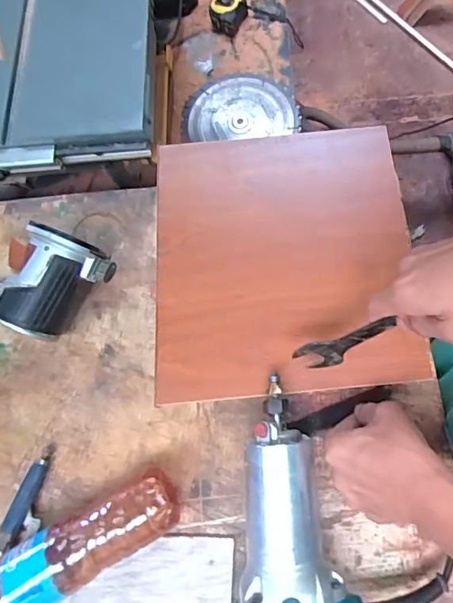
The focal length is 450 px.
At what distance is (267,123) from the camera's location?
853 millimetres

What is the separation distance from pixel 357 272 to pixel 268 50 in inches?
25.51

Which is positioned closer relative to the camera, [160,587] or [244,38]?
[160,587]

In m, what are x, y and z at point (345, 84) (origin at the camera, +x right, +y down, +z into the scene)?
(0.412, -0.750, 1.413)

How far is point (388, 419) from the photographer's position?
15.08 inches

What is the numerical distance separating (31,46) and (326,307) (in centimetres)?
53.3

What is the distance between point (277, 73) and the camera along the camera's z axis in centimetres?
86.5

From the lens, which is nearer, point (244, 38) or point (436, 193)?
point (244, 38)

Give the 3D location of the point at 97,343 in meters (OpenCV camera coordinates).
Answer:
(-0.134, 0.039, 0.523)

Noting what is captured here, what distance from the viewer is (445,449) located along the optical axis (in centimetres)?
44.9

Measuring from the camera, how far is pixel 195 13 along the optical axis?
92.6 cm

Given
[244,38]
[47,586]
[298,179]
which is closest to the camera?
[47,586]

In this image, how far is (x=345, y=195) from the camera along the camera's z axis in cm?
49.2

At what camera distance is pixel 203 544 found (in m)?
0.472

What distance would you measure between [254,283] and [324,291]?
75 millimetres

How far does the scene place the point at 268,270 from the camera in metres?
0.490

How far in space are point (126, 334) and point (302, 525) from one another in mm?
253

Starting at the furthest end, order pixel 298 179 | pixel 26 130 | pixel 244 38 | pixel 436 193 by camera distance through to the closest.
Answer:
pixel 436 193 → pixel 244 38 → pixel 26 130 → pixel 298 179

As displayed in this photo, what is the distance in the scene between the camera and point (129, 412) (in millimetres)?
506

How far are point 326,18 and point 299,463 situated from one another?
1658mm

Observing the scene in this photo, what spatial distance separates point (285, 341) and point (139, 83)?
377mm

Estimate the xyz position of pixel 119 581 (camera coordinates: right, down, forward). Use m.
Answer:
(-0.089, 0.242, 0.475)

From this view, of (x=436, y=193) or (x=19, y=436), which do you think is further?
(x=436, y=193)
